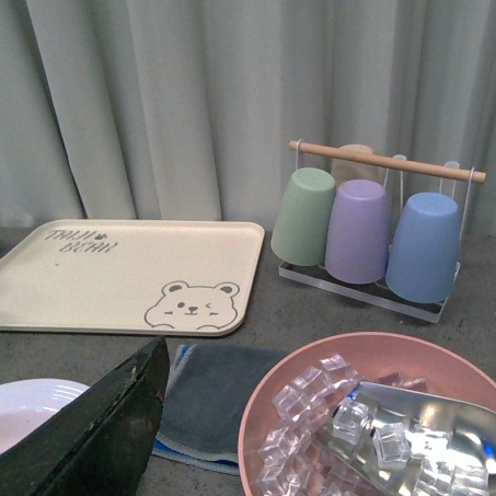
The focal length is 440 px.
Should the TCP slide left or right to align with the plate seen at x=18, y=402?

Left, judging by the image.

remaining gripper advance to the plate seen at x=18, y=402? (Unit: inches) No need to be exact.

Around 8 in forward.

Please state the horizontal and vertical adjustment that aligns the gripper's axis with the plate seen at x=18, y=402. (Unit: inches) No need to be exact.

You'd move 11 in left and 10 in down.

